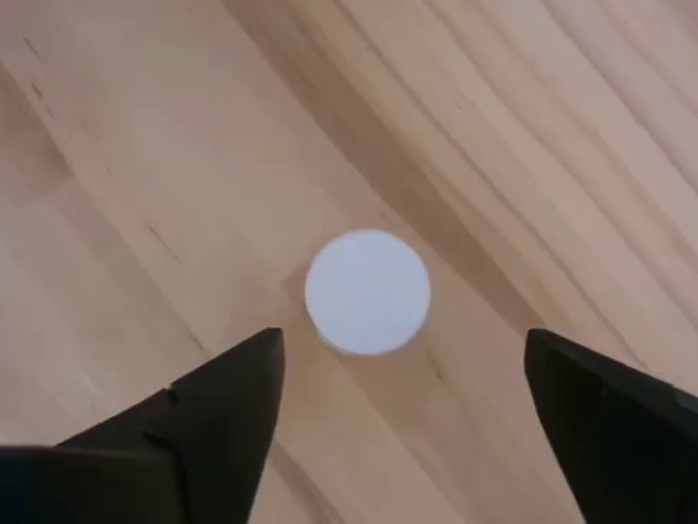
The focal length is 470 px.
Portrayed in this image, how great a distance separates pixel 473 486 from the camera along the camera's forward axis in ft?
0.74

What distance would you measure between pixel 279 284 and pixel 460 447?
12.0 cm

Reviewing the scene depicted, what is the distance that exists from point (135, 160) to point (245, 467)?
7.80 inches

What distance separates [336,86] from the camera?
0.816 feet

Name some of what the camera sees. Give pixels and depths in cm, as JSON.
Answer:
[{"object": "cap", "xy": [368, 291], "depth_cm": 17.0}]

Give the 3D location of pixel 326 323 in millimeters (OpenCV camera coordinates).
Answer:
(-8, 22, 168)

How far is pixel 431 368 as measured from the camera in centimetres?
23.3

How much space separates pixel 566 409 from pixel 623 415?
0.056 feet

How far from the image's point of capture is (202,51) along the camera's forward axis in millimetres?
247

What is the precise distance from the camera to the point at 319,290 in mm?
170

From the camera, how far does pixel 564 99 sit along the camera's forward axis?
0.26m

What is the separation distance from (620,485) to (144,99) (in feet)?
0.83

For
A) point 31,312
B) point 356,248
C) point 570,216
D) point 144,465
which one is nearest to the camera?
point 144,465

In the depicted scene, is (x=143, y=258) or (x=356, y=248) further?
(x=143, y=258)

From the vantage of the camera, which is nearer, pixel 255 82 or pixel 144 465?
pixel 144 465

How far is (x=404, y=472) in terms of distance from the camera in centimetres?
22.6

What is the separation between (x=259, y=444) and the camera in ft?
0.29

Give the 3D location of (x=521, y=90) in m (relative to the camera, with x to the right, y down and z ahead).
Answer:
(0.095, -0.094, 0.255)
